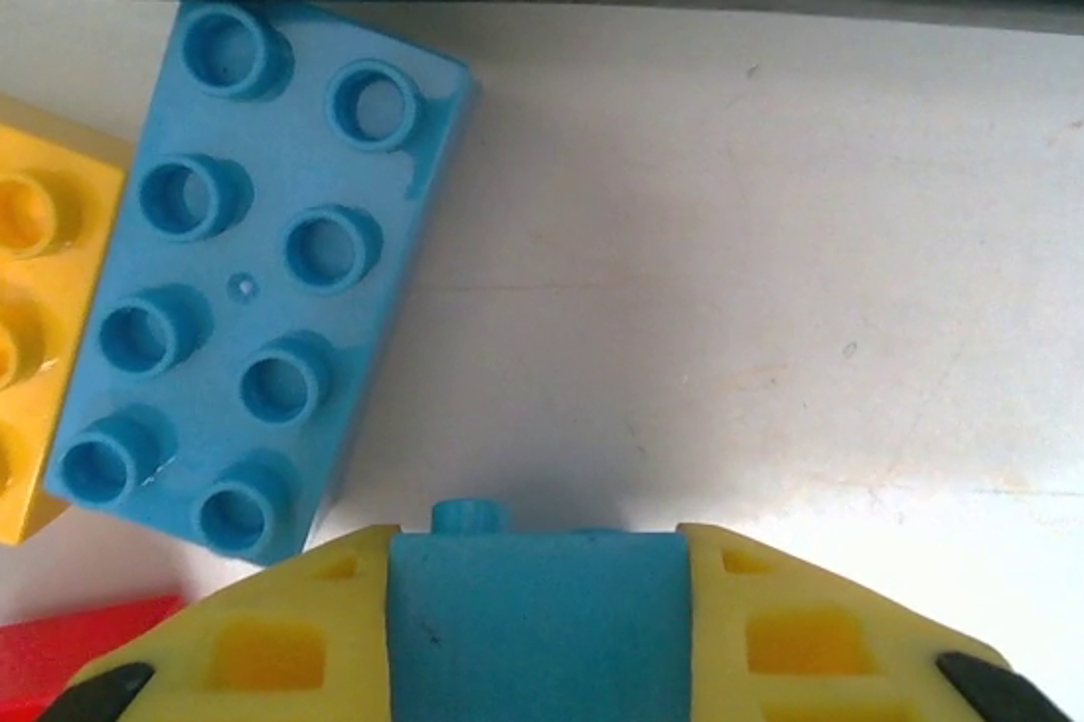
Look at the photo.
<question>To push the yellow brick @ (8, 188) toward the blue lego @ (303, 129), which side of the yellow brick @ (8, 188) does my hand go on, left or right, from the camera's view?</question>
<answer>left</answer>
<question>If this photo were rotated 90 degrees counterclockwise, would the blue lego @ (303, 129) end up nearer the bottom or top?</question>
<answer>bottom</answer>
